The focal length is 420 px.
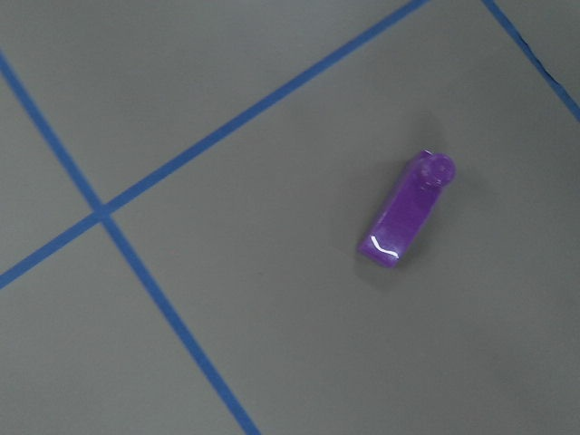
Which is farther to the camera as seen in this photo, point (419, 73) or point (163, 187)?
point (419, 73)

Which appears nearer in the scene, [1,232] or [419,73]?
[1,232]

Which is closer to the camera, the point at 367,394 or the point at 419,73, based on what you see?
the point at 367,394

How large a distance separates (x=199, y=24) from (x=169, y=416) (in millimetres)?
340

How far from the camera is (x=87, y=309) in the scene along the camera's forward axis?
1.139 ft

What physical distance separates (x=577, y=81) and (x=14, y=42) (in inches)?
20.45

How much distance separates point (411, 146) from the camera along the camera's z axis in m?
0.381

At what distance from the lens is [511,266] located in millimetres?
373

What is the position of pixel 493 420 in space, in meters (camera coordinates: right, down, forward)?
(0.172, 0.170, 0.355)

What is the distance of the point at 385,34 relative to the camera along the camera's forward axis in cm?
39.3

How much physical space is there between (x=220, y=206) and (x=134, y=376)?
0.156 metres

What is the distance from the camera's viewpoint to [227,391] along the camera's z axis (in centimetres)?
34.6

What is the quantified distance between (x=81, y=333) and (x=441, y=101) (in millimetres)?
374

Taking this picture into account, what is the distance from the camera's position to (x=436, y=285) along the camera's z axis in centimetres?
36.7

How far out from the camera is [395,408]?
352 millimetres

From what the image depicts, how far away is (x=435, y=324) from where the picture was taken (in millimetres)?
363

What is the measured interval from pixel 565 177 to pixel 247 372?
0.333 metres

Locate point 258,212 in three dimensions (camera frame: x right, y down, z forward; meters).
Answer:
(-0.028, -0.006, 0.365)

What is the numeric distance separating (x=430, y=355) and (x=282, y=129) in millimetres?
234

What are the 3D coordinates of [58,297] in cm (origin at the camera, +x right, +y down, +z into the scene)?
(-19.1, 6.4, 34.7)

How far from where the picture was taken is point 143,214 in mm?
359
